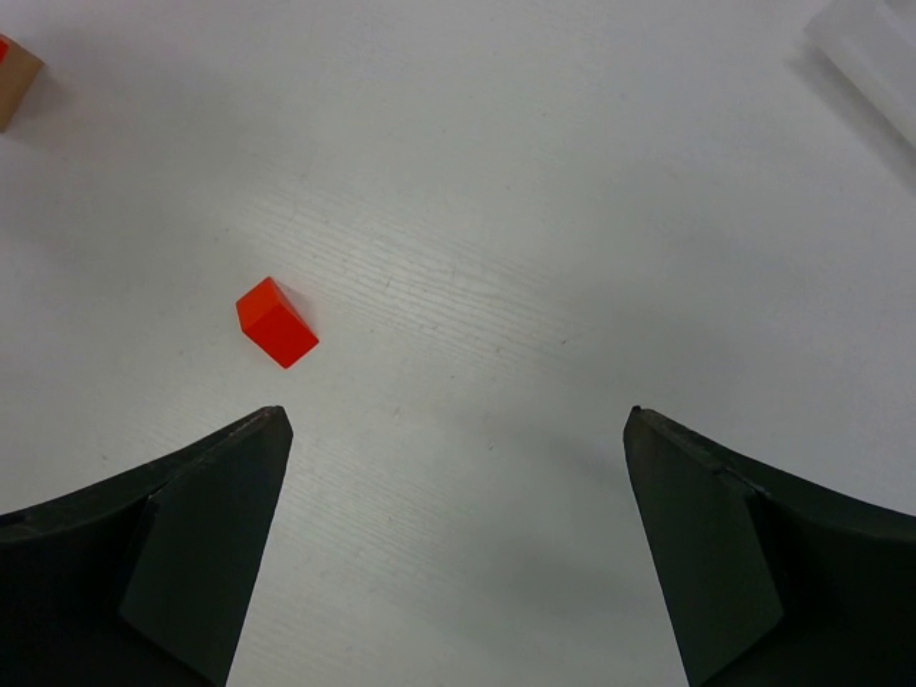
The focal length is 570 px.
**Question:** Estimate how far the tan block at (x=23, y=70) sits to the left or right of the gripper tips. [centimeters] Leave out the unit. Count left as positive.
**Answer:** 25.3

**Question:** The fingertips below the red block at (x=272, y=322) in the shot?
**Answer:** yes

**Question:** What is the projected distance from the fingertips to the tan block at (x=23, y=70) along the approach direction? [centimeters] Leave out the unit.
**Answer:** 24.9

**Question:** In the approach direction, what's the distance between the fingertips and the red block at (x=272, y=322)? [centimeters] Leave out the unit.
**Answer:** 11.8

